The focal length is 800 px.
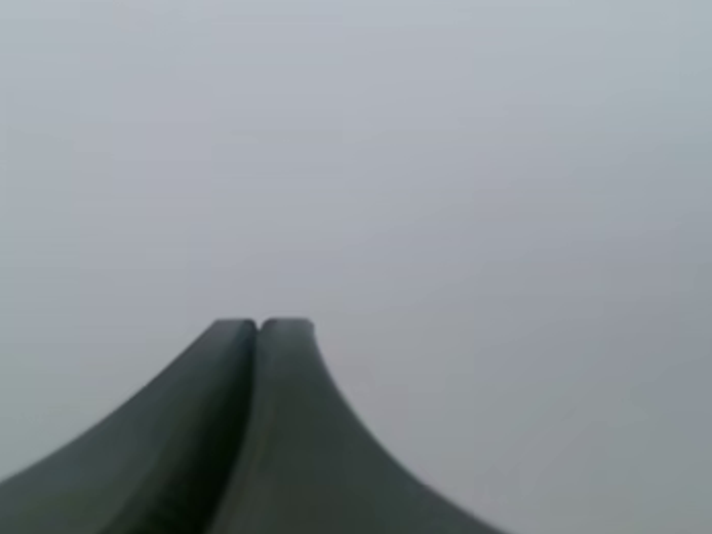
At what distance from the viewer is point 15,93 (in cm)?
39.3

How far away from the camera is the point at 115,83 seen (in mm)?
393

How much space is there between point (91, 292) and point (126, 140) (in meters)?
0.081

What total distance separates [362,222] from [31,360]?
0.616 ft

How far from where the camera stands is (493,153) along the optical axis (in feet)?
1.323

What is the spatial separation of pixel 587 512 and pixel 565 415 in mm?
58

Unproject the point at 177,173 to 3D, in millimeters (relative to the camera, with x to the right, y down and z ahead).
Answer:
(-91, -48, 403)

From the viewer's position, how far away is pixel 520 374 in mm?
432

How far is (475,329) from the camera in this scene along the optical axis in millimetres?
425

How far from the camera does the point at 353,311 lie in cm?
42.2

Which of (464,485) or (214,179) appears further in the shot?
(464,485)

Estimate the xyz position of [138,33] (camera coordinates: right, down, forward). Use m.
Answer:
(-0.108, -0.116, 0.388)

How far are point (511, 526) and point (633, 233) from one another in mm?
174

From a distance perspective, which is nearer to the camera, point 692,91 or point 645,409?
point 692,91

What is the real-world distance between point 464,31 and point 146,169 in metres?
0.174

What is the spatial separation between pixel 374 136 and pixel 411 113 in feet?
0.071

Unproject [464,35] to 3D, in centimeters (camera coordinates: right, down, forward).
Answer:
(5.4, -11.5, 38.9)

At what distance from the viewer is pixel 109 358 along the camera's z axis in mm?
424

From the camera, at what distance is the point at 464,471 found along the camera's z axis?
444mm

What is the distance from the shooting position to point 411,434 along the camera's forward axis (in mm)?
438
